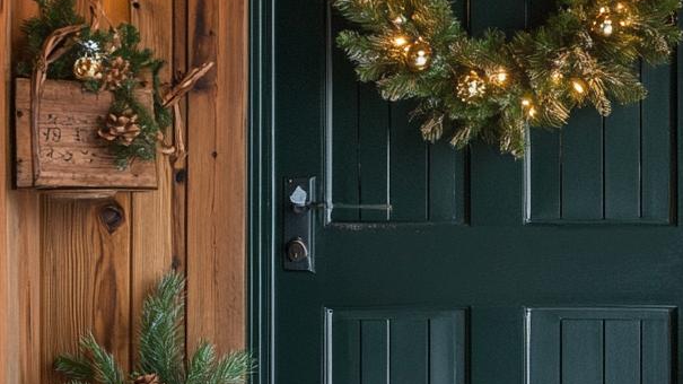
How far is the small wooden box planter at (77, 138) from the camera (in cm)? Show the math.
Edges: (15, 164), (158, 164)
Real span: about 27.0 cm
Span in pixels = 158 - 15 = 143 px
Focal length: about 1390 px
Depth = focal length * real span / span in pixels = 1390 * 27.0 / 143 = 262.4 cm
